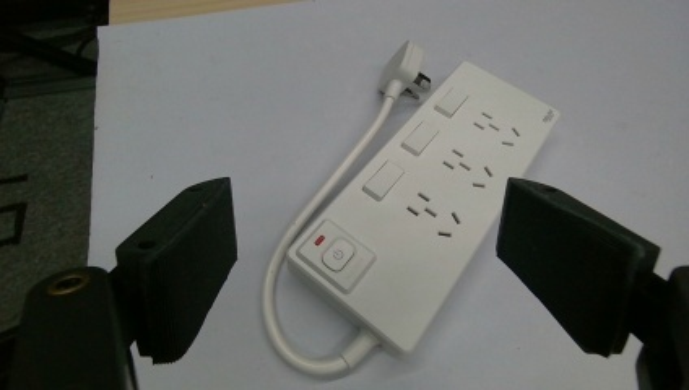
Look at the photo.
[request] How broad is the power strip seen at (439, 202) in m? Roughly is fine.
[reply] 0.08
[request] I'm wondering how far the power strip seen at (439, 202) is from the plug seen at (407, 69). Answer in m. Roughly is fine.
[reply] 0.11
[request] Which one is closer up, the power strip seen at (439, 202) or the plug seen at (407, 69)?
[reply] power strip
